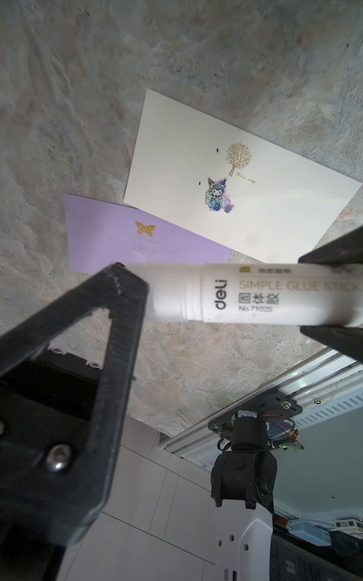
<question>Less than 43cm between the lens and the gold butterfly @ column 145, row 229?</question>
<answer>Yes</answer>
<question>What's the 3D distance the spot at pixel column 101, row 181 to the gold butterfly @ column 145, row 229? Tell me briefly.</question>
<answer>Just about 7cm.</answer>
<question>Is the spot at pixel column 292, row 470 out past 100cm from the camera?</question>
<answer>No</answer>
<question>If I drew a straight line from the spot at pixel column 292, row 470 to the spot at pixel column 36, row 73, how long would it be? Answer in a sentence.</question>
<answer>My estimate is 81cm.</answer>
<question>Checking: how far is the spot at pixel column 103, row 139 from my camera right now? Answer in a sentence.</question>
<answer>It's 23cm away.</answer>
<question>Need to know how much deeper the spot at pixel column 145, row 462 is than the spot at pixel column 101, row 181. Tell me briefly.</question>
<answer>30cm.</answer>
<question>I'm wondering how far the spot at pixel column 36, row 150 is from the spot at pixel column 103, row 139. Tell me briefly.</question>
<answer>~9cm</answer>
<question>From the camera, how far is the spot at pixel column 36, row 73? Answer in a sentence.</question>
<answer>It's roughly 21cm from the lens.</answer>
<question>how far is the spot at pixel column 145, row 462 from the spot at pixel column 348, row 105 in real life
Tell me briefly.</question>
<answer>Close to 76cm.</answer>
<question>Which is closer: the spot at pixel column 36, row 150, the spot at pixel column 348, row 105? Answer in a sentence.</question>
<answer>The spot at pixel column 348, row 105 is closer.</answer>
